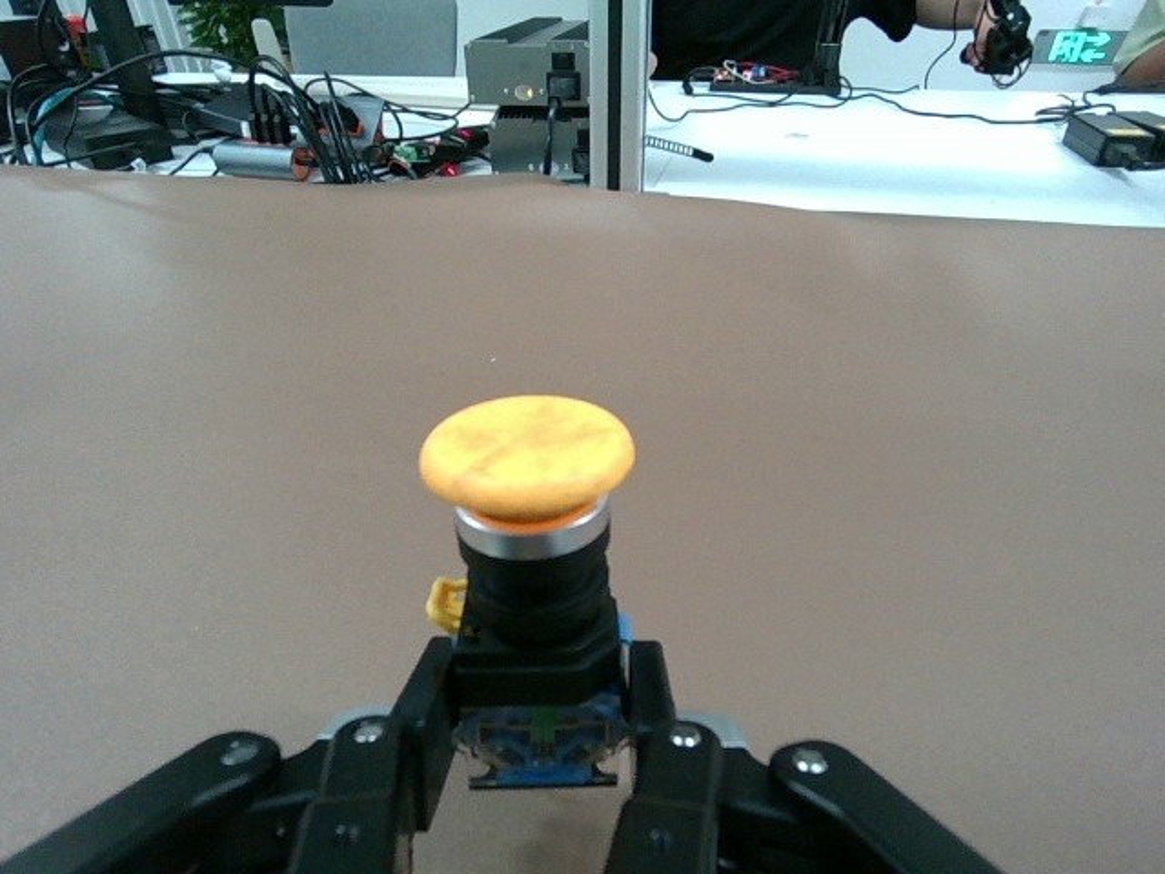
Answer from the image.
The orange cap: how wide?
(A) 40 mm
(B) 27 mm
(C) 60 mm
(D) 18 mm
Answer: A
